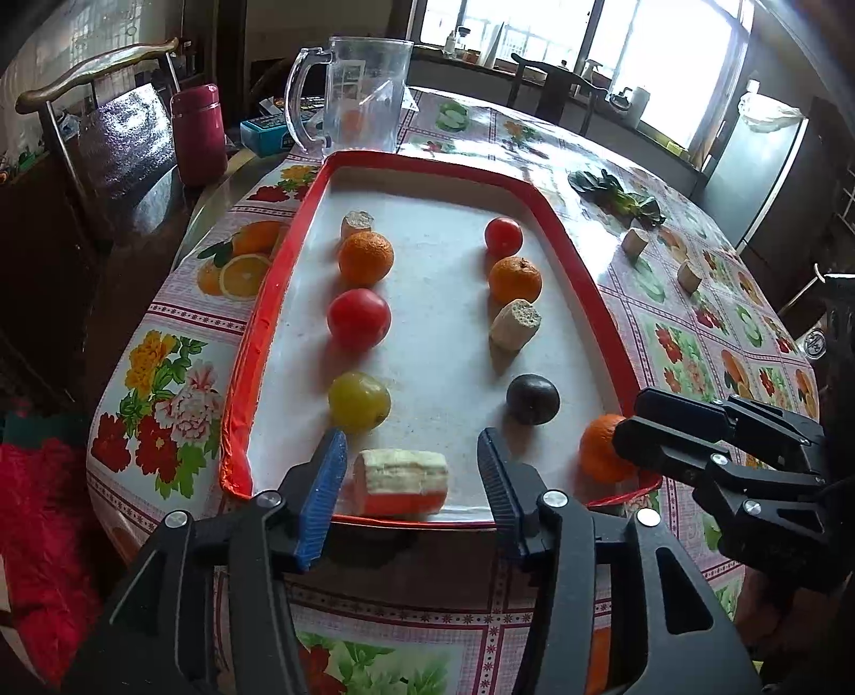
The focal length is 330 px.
- What's the camera depth reading for the orange-red skin?
- 11.4cm
- Does the yellow-green fruit stretch wider than 6cm? True or false?
- False
- Order the red-rimmed tray and the dark plum by distance to the camera: which is closest?
- The dark plum
- Of the yellow-green fruit and the maroon flask, which has the smaller depth?
- The yellow-green fruit
